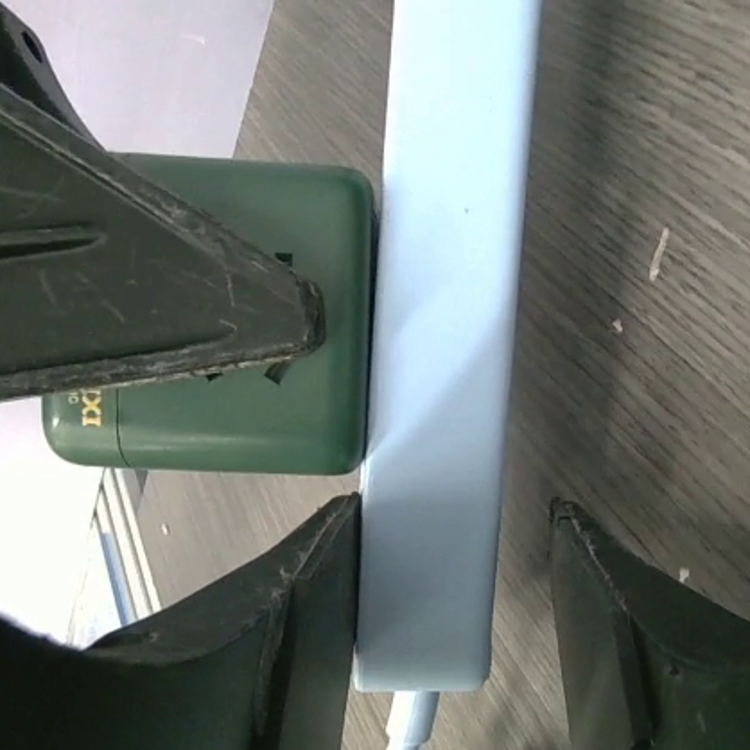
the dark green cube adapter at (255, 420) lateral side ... left
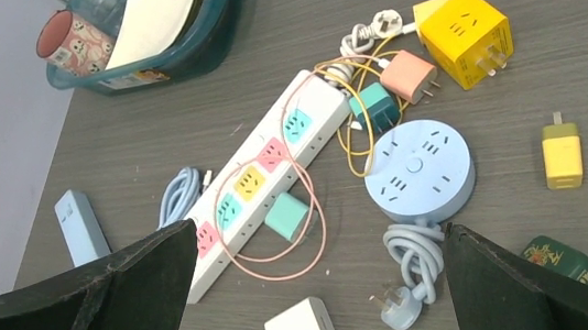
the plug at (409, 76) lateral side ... right
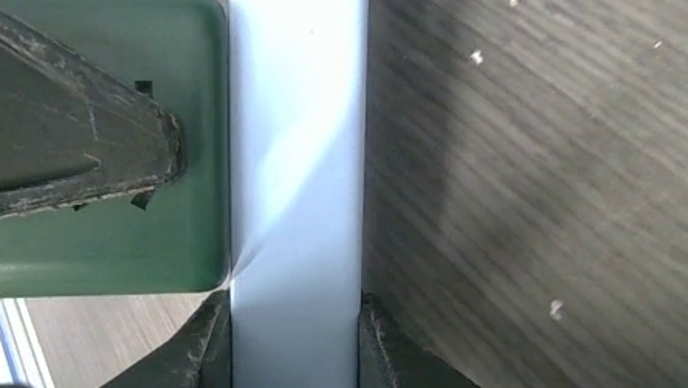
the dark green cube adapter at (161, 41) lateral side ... left
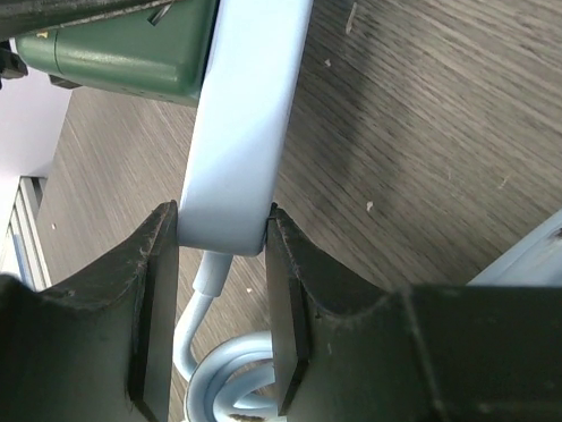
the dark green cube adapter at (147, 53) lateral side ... left
